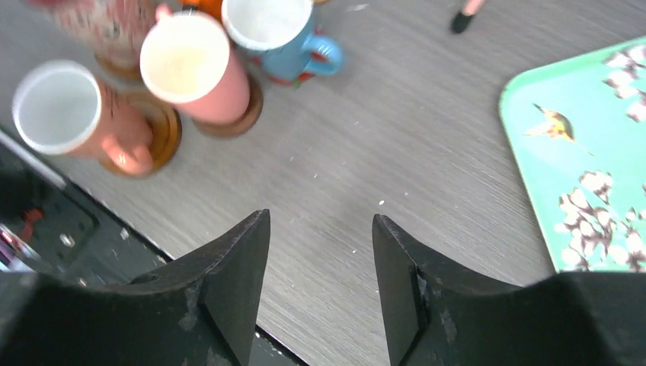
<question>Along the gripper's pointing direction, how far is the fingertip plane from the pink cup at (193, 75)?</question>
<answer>about 0.195 meters</answer>
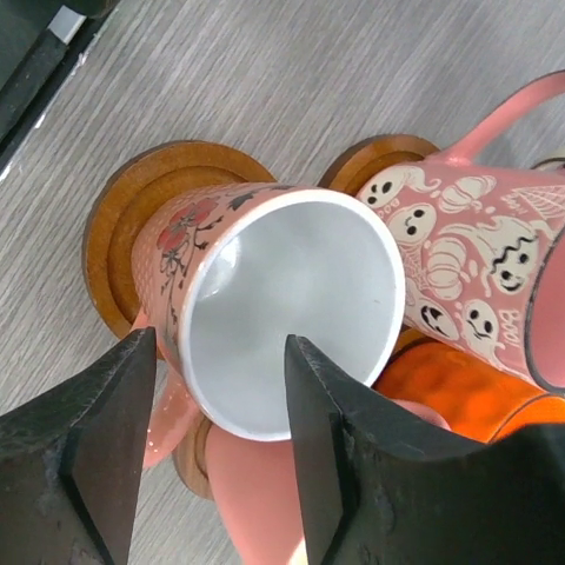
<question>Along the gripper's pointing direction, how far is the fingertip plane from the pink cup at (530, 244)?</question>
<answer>about 0.045 meters</answer>
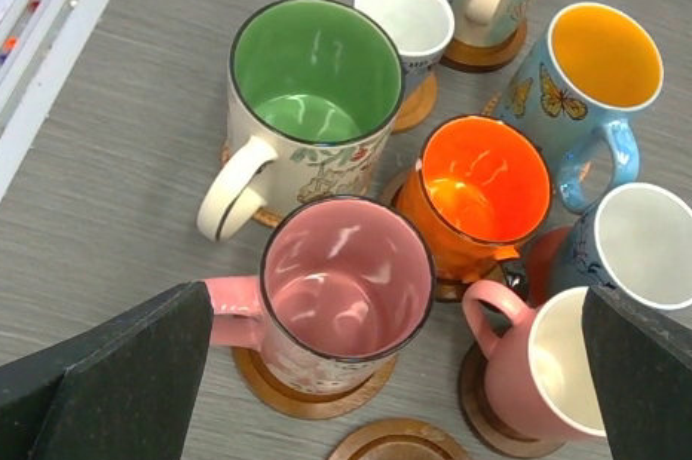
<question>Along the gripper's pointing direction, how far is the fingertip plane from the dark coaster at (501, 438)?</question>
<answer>about 0.079 meters</answer>
